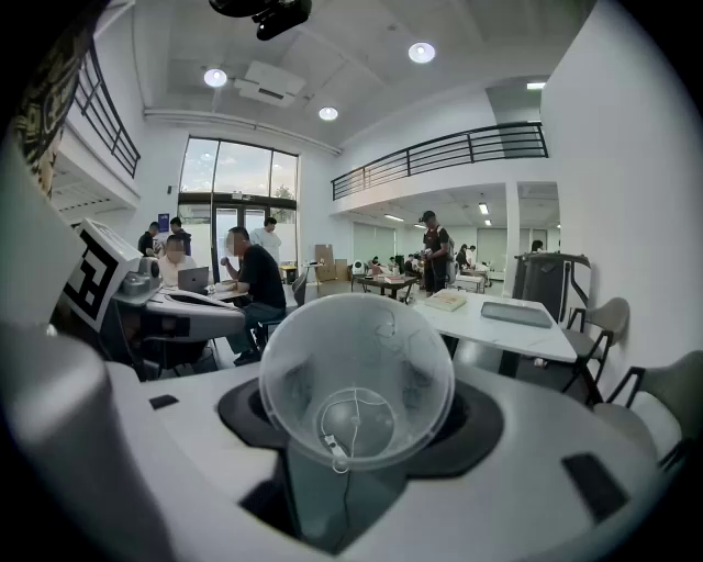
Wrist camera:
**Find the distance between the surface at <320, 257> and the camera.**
Around 559.9 centimeters

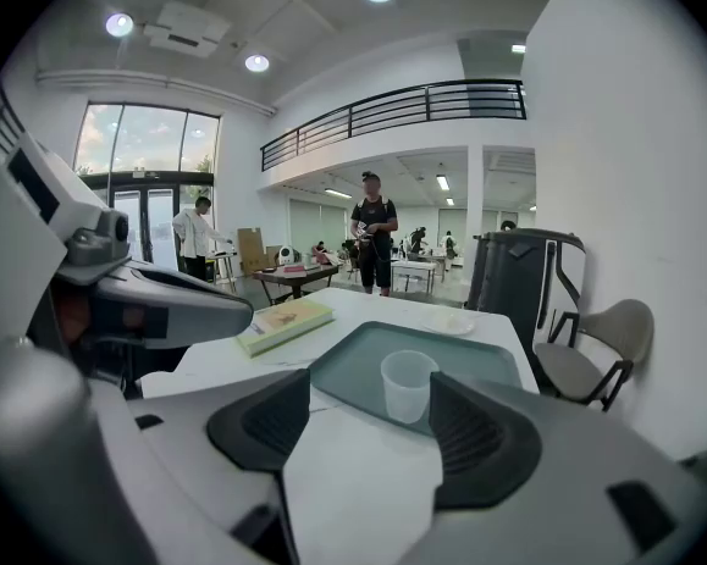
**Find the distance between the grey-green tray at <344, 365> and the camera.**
Around 32.2 centimeters

